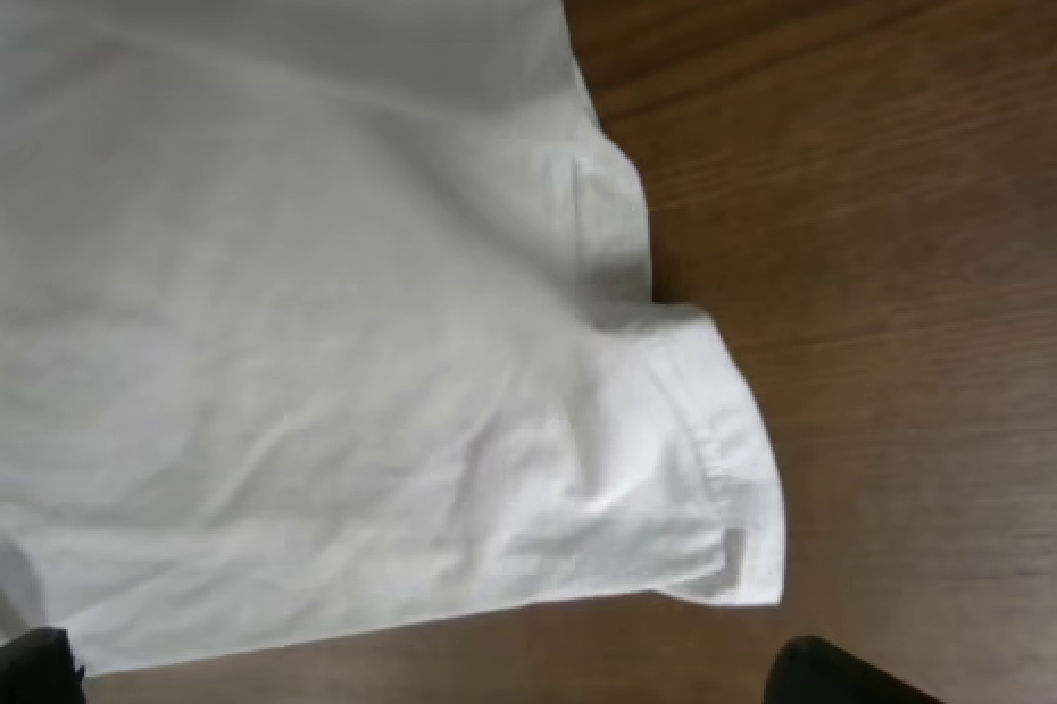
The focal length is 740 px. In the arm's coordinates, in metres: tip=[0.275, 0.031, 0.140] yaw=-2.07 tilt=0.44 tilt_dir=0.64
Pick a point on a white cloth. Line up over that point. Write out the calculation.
White cloth: pixel (205, 375)
Going straight down, the gripper lands at: (611, 411)
Offset right in the image ≈ -0.157 m
Offset up in the image ≈ -0.005 m (as if seen from straight overhead; perspective puts the point's pixel above the landing spot)
Image right, in the arm's axes = (cos(yaw), sin(yaw)) = (cos(-2.07), sin(-2.07)) = (-0.479, -0.878)
Image up, in the arm's axes = (-sin(yaw), cos(yaw)) = (0.878, -0.479)
Move = offset right · image right + offset up · image up = -0.157 · (-0.479, -0.878) + (-0.005) · (0.878, -0.479) = (0.071, 0.140) m
Target = tip + move = (0.275, 0.031) + (0.071, 0.140) = (0.346, 0.171) m
Length of the move = √(0.071² + 0.140²) = 0.157 m
Already lined up (within 0.02 m)? 0.157 ≥ 0.02, so no
